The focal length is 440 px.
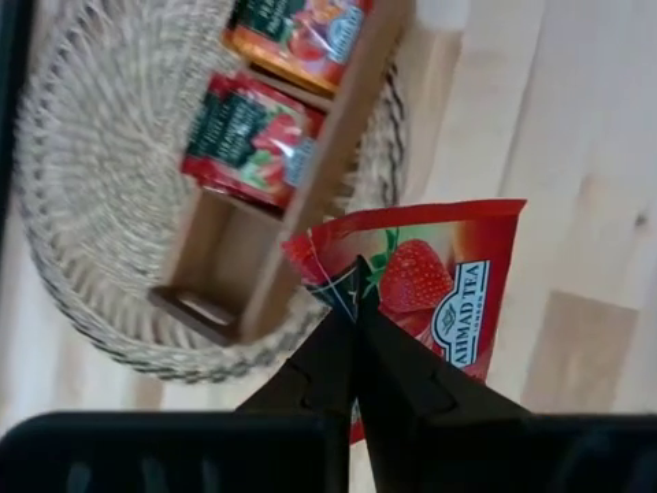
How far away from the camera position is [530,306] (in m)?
0.271

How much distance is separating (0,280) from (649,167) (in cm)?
55.0

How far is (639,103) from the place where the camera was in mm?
248

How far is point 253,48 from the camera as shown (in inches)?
9.84

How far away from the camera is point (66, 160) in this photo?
395 mm

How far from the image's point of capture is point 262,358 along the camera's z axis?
33.3cm

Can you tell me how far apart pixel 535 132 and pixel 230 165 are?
0.605ft

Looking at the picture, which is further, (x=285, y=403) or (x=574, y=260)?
(x=574, y=260)

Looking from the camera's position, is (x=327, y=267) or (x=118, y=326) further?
(x=118, y=326)

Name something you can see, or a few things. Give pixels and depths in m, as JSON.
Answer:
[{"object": "red strawberry tea sachet", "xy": [434, 296], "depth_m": 0.119}, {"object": "wooden tray", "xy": [327, 151], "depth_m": 0.265}]

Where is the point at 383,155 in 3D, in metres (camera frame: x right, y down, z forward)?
(0.036, -0.060, 0.294)

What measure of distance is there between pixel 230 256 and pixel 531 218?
0.205 m

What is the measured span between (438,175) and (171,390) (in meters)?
0.274

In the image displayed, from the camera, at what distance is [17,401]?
0.436 meters

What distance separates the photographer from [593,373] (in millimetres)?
260

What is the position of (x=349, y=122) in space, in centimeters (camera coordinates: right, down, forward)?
(1.3, -7.5, 27.2)

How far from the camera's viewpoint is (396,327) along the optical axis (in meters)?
0.091

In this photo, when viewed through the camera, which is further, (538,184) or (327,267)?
(538,184)
